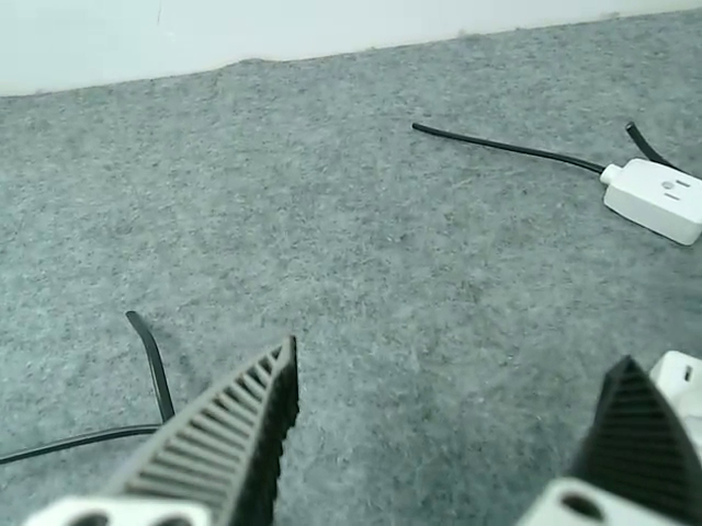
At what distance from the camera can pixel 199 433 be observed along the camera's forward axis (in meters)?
0.089

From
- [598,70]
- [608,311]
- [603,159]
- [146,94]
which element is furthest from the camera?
[146,94]

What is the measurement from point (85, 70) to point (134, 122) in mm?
99

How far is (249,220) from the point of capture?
1.007ft

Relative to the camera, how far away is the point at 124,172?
0.351 meters

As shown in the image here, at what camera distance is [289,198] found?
0.317 m

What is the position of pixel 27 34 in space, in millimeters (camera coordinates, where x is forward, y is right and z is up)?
(414, -269, 193)

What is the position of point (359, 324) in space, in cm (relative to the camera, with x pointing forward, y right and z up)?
(25.0, 0.5, -3.1)

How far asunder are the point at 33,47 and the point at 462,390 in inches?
17.67

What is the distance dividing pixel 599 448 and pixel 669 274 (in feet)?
0.657

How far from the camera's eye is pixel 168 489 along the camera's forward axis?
0.078 meters

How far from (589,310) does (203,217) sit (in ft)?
0.744

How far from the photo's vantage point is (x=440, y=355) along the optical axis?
234mm

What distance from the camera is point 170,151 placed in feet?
1.186

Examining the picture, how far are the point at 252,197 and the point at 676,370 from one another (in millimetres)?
243

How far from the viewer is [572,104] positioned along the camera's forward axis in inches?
13.74

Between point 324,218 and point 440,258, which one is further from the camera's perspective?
point 324,218

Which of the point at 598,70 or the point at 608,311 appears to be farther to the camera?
the point at 598,70

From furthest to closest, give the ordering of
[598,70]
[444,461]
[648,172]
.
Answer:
1. [598,70]
2. [648,172]
3. [444,461]

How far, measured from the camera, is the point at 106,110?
1.335 feet

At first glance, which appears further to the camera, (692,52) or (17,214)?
(692,52)

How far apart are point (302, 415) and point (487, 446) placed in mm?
80

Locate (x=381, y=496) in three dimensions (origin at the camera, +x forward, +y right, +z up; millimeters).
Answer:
(197, 13, -93)
